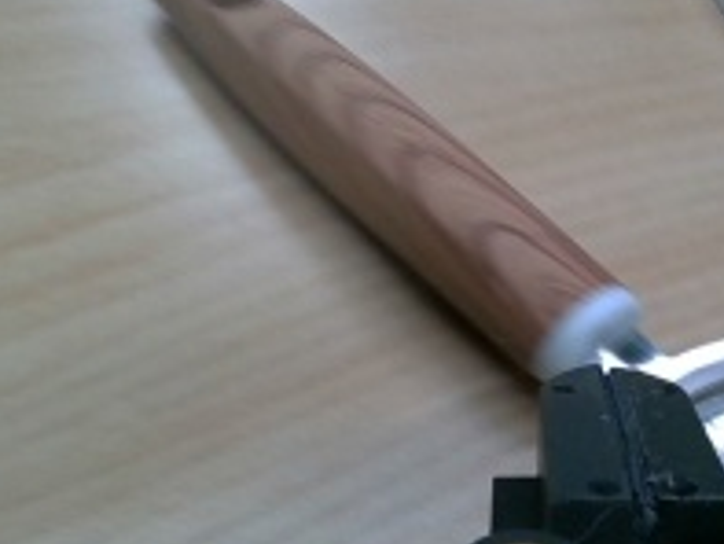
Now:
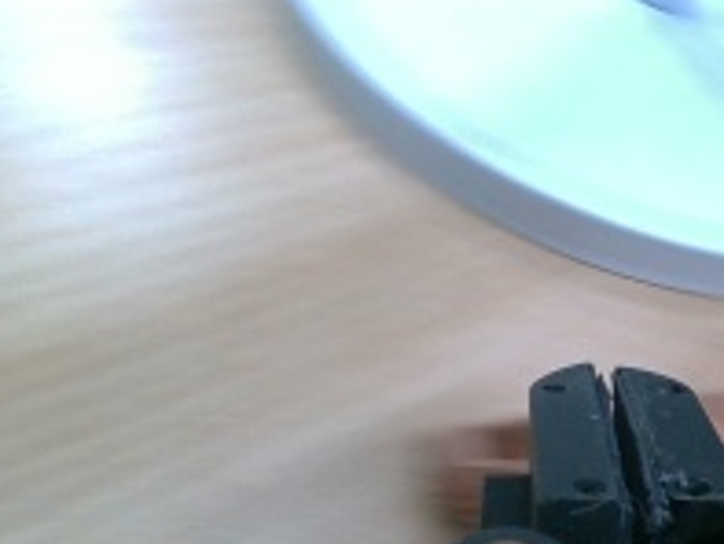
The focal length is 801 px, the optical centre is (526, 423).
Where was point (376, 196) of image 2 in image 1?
out of view
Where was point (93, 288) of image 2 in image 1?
[642, 220]
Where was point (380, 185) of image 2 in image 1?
out of view
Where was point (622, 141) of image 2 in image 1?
out of view
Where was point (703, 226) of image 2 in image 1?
out of view
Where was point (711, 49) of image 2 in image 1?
out of view
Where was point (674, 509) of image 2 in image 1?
on the gripper
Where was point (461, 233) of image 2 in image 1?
out of view
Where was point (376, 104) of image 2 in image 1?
out of view
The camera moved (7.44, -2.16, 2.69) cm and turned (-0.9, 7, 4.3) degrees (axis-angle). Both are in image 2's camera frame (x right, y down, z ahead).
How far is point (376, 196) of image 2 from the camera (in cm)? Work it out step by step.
Match in image 1: out of view, so can't triangulate
Estimated depth ≈ 16.5 cm
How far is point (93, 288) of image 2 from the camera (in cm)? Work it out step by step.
Match in image 1: (642, 220)
Lens distortion: small
Without the rotation = (642, 220) rotated by (0.9, -7, -4.3) degrees = (528, 204)
Shift in x = 528 - 93 = 435 px
Pixels from centre = 528 - 526 = 2 px
Depth = (focal length · move right - pixels from centre · move ahead) / shift = (801 · 7.44 - 2 · 2.69) / 435 = (5959.44 - 5.38) / 435 = 5954.06 / 435 = 13.7 cm
